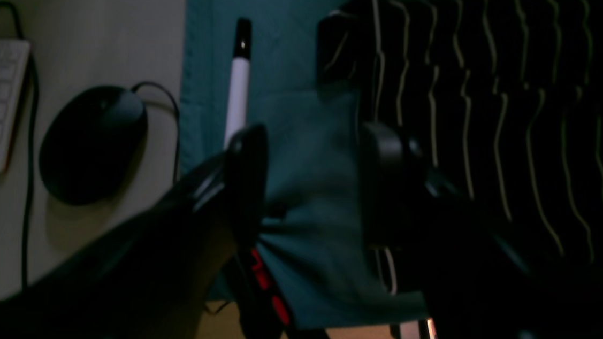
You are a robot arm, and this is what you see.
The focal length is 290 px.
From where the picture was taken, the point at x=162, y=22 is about 11.5 in away.
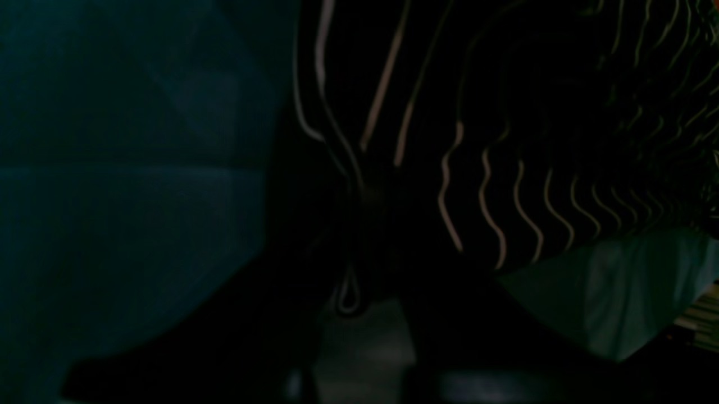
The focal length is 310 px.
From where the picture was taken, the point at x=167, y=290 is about 3.2 in away.
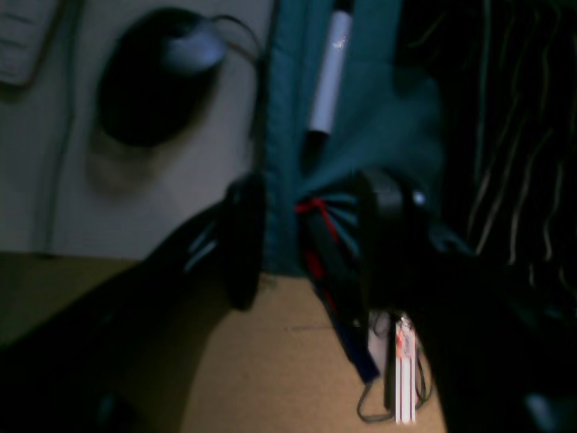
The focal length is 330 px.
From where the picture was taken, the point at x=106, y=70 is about 8.9 in away.
